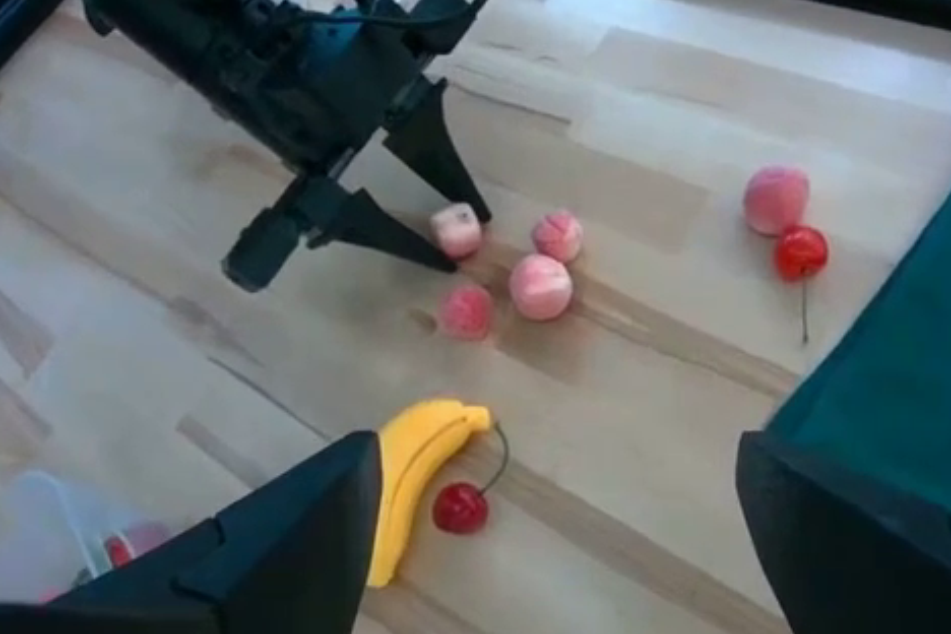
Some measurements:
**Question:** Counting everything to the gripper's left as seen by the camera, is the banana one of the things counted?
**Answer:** yes

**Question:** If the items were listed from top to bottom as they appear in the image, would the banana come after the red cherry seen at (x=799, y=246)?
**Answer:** yes

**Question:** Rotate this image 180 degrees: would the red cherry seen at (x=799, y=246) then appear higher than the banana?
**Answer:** no

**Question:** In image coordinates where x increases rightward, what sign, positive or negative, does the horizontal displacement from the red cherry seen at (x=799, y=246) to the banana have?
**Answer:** negative

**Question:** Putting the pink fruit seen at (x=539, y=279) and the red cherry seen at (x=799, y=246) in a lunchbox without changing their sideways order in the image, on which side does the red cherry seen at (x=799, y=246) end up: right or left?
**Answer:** right

